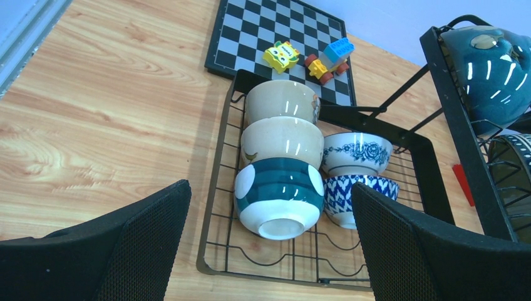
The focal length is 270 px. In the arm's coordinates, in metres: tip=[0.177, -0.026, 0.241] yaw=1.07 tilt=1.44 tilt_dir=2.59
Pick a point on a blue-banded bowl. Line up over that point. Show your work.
Blue-banded bowl: at (338, 184)
Where the gripper would land: (204, 250)
Offset right in the image ≈ 0.159 m
Offset up in the image ≈ 0.094 m
Image right, in the arm's axes = (cos(yaw), sin(yaw)) = (cos(1.07), sin(1.07)) = (0.480, 0.877)
Image up, in the arm's axes = (-sin(yaw), cos(yaw)) = (-0.877, 0.480)
Move = offset right × image right + offset up × image up = 0.159 × (0.480, 0.877) + 0.094 × (-0.877, 0.480) = (-0.006, 0.185) m
Target = tip + move = (0.177, -0.026) + (-0.006, 0.185) = (0.171, 0.159) m
Length of the move = √((-0.006)² + 0.185²) = 0.185 m
Lined up before the move (within 0.02 m)? 0.185 ≥ 0.02, so no
